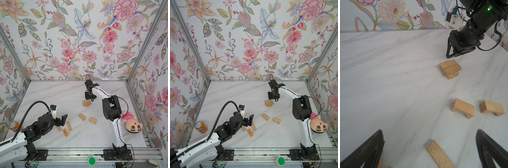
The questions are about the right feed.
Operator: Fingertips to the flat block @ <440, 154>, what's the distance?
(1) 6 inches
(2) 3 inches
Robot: (1) 6 inches
